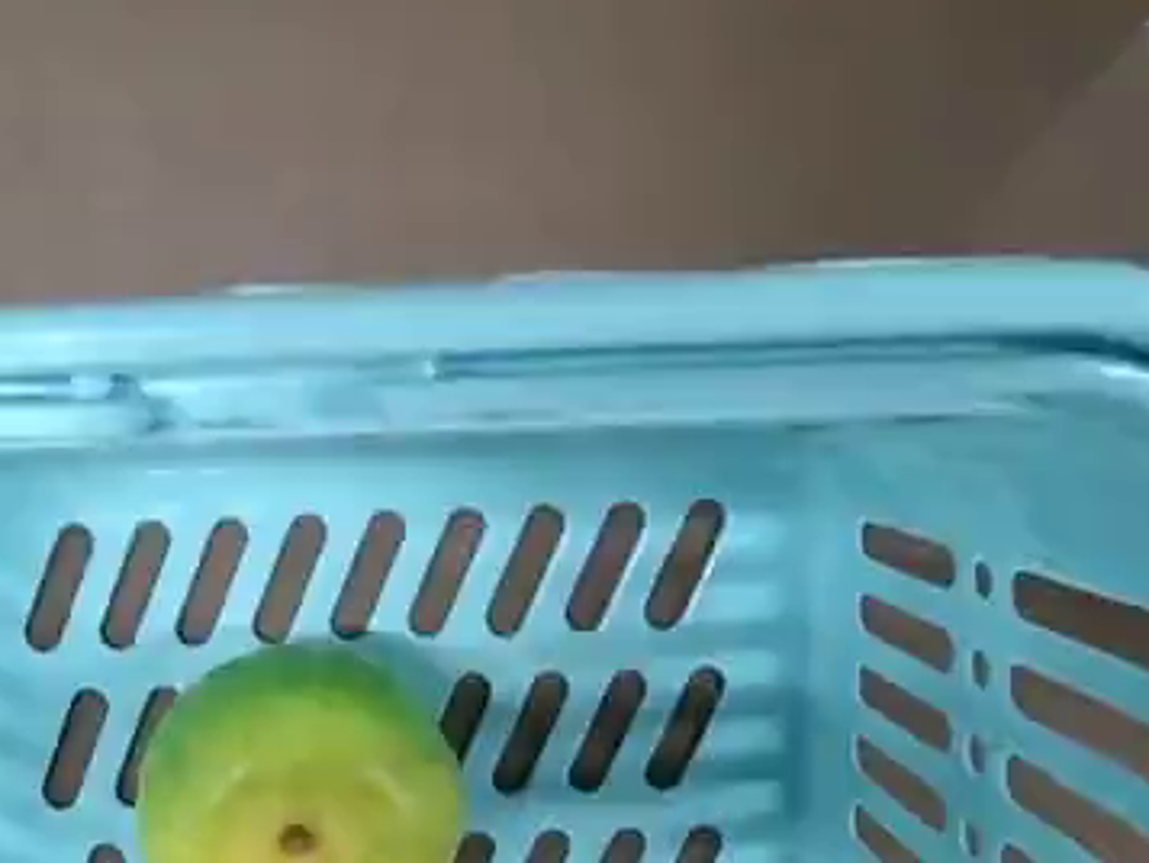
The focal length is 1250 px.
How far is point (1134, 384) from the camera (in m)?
0.161
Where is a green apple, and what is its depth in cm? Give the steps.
Location: (304, 809)
Endpoints: (136, 805), (461, 805)
Size in pixels = 461 − 136 = 325 px
Physical size ≈ 7.9 cm
Depth = focal length × physical size ÷ size in pixels = 1250 × 7.9 ÷ 325 = 30.4 cm
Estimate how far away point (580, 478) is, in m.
0.341
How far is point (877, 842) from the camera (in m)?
0.323
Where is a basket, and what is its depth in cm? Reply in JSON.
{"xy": [664, 317], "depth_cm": 15.7}
